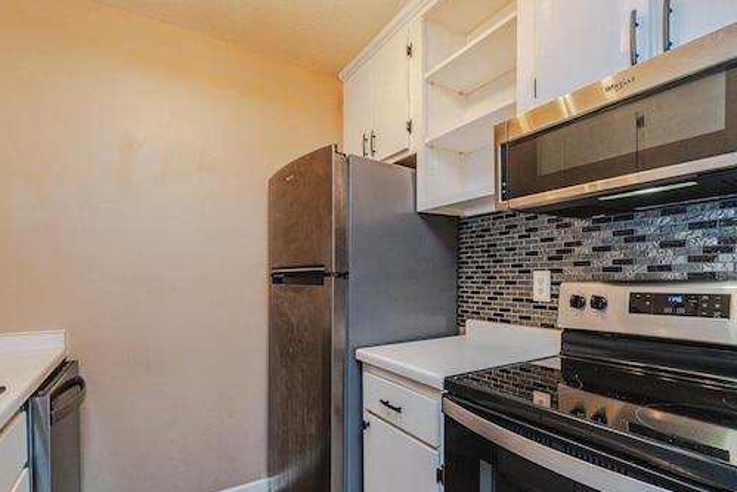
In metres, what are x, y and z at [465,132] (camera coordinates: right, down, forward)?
(0.41, -0.47, 1.65)

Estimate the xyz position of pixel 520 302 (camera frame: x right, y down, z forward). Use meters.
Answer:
(0.64, 0.24, 1.63)

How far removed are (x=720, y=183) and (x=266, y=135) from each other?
195 cm

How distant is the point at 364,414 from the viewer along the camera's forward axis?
1519 millimetres

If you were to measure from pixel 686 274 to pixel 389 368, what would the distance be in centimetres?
95

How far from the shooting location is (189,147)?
79.6 inches

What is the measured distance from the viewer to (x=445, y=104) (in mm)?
1820

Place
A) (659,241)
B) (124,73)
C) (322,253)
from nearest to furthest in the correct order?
(659,241)
(322,253)
(124,73)

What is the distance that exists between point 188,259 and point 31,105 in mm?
858

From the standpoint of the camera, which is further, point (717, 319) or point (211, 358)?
point (211, 358)

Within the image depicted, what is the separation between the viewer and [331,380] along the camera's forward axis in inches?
59.8

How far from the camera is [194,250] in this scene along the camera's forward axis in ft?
6.55

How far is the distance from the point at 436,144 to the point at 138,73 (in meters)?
1.43

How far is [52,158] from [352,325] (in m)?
1.45

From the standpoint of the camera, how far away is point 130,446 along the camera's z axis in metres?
1.80

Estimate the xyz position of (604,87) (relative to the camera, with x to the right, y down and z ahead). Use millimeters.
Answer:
(585, -388, 983)

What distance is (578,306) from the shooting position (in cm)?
126

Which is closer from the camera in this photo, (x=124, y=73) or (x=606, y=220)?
(x=606, y=220)

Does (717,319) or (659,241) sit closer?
(717,319)

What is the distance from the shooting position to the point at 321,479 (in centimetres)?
155

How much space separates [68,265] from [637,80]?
212 centimetres

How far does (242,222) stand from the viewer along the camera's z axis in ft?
6.99

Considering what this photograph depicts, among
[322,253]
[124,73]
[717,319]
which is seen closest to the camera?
[717,319]
